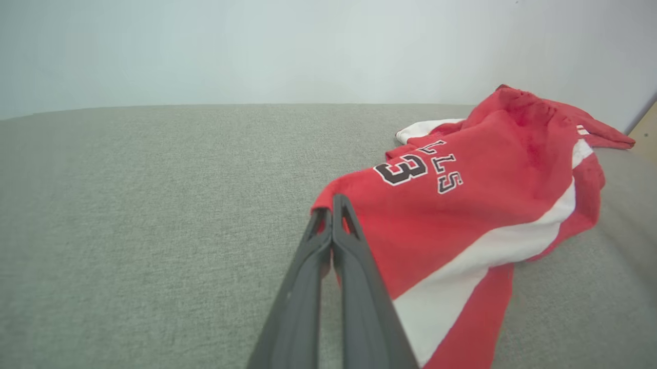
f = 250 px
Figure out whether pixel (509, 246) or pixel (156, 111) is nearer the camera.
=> Pixel (509, 246)
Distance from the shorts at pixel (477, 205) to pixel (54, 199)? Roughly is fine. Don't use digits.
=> Thirty-three centimetres
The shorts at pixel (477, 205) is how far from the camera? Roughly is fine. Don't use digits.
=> Seventeen centimetres
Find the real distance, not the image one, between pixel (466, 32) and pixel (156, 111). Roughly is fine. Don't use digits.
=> Sixty-eight centimetres
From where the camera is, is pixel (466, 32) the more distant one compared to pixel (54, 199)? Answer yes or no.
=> Yes
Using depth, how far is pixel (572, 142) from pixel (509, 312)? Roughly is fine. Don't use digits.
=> Seventeen centimetres
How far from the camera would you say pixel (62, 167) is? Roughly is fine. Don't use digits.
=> Twenty-two centimetres
